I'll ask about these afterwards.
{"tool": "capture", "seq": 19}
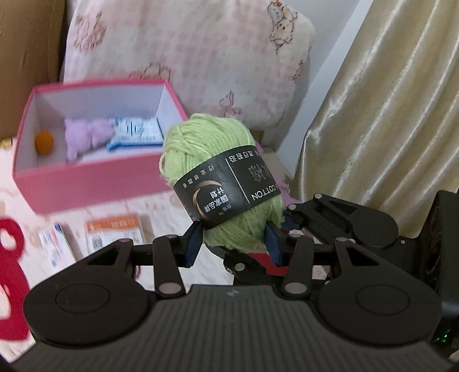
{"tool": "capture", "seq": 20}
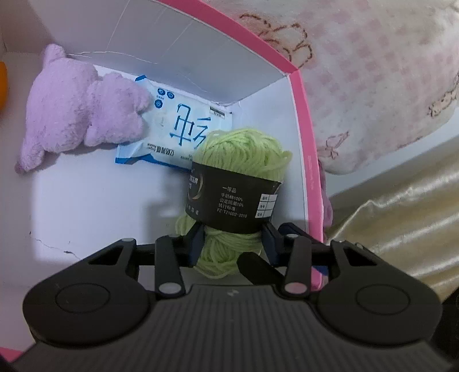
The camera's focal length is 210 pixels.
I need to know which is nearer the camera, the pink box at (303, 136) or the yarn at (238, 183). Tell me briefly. Looks like the yarn.
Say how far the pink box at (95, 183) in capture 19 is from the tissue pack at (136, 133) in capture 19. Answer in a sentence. They're about 174mm apart.
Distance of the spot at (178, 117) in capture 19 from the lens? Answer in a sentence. It's 372mm away.
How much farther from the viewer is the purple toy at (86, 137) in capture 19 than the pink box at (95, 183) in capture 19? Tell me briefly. About 67mm further away.
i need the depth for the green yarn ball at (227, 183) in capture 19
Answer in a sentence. It's about 144mm away.
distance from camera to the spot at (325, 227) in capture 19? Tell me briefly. Somewhere near 155mm.
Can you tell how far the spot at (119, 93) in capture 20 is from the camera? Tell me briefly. Estimated at 136mm.
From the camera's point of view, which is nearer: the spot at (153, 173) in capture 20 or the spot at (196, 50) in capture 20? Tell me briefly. Looks like the spot at (196, 50) in capture 20.
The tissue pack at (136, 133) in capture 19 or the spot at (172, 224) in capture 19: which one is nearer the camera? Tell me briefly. Going with the spot at (172, 224) in capture 19.
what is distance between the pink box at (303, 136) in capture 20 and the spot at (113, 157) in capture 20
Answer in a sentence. That's roughly 162mm.
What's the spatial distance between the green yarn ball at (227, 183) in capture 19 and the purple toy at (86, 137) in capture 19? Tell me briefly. Roughly 328mm in a straight line.
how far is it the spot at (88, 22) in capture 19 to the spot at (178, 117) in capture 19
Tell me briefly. Around 265mm, point to point.
